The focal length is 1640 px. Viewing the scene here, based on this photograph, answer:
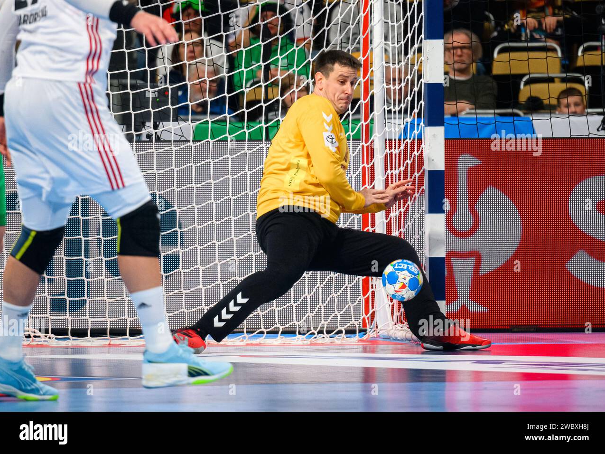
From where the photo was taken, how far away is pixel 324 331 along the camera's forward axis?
10953 mm

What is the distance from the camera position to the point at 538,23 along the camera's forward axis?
56.0ft

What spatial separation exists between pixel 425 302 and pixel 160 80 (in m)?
4.89

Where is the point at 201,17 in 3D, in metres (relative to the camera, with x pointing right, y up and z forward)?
(-0.67, 1.40, 10.95)

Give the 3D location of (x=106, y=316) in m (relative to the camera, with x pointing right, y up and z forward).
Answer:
(-1.35, -0.62, 11.33)

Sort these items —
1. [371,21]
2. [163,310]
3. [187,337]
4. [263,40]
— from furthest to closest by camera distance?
[263,40]
[371,21]
[187,337]
[163,310]

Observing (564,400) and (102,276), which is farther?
(102,276)

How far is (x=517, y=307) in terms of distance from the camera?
11.6m

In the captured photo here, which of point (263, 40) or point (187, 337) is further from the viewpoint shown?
point (263, 40)

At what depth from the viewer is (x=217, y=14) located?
10711 mm

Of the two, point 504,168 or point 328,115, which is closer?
point 328,115

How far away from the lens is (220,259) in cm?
1140

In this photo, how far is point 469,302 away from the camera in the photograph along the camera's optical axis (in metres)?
11.6

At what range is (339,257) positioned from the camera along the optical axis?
8508 millimetres

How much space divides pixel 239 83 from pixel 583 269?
3413 mm

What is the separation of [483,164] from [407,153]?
0.90m

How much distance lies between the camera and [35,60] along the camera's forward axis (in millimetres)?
5141

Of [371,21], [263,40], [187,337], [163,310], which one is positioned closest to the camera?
[163,310]

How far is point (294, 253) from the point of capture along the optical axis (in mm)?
7871

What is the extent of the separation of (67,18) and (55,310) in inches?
248

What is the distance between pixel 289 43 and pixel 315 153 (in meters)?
5.98

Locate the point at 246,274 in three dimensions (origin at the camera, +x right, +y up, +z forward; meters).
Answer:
(-0.39, -0.33, 11.39)

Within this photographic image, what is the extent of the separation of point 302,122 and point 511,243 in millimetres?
3912
